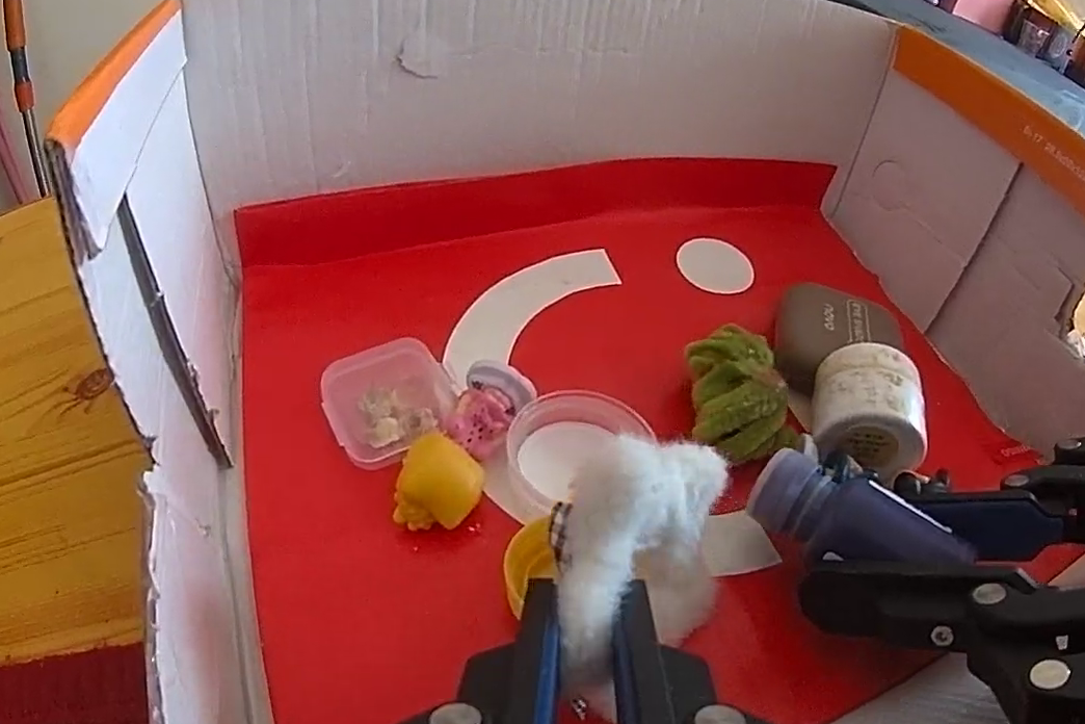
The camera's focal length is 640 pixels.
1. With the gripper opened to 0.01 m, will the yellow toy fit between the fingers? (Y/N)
N.
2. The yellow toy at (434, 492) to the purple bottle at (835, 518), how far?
0.096 m.
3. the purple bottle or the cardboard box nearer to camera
The purple bottle.
